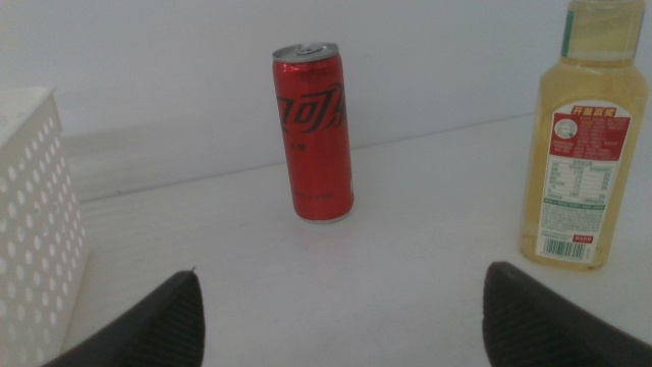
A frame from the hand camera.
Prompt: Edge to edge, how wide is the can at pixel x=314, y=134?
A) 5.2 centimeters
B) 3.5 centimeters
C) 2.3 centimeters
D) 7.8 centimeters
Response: A) 5.2 centimeters

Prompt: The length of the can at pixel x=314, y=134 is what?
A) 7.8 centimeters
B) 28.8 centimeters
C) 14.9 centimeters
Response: C) 14.9 centimeters

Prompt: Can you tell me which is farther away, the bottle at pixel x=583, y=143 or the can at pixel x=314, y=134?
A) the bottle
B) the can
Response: B) the can

